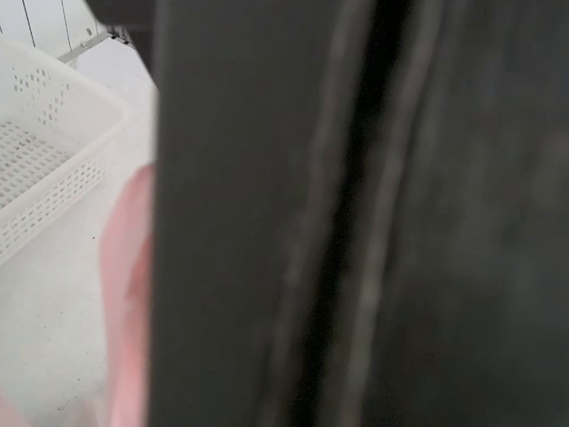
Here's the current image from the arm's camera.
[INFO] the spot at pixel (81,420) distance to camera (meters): 0.33
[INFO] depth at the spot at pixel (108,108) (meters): 0.47
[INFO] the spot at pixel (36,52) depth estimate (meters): 0.48
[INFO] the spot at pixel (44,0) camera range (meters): 0.58
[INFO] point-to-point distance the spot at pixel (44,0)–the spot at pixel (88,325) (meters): 0.51
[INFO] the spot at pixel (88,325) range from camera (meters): 0.39
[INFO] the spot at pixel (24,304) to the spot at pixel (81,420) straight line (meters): 0.13
